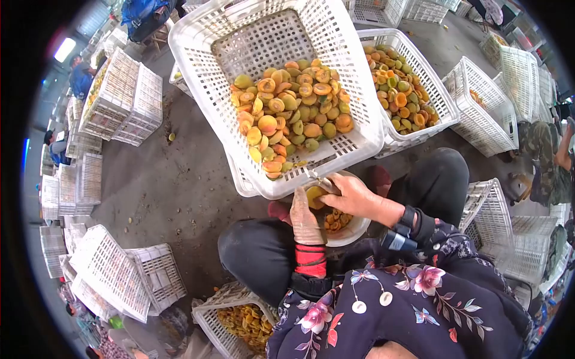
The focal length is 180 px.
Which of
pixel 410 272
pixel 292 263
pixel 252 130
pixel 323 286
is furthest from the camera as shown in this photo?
pixel 252 130

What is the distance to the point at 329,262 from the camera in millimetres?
410

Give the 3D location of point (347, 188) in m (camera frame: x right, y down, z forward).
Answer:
(0.080, 0.006, 0.343)

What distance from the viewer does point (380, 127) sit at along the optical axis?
42.5cm

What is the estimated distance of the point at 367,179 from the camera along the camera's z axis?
78.1 centimetres

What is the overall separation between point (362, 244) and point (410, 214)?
0.509ft

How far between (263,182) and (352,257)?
294mm

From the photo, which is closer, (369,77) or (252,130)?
(369,77)

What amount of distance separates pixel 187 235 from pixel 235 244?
72.0 cm

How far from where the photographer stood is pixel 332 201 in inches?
14.04

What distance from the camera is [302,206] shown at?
0.36 meters

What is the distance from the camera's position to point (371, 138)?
19.23 inches

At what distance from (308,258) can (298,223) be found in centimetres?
7.5

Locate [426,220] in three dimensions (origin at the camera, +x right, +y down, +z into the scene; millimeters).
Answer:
(226, 65, 282)

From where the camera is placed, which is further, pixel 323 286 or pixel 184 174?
pixel 184 174

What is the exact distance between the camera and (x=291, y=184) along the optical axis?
497 mm

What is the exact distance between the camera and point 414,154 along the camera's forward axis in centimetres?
77.8

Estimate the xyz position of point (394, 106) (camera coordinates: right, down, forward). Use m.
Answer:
(0.353, -0.312, 0.617)

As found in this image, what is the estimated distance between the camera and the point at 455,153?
31.7cm

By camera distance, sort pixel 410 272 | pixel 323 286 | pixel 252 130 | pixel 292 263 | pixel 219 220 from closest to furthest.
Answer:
pixel 410 272
pixel 323 286
pixel 292 263
pixel 252 130
pixel 219 220

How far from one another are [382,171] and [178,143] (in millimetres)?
1100

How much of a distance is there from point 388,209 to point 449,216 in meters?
0.19

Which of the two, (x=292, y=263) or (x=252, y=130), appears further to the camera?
(x=252, y=130)
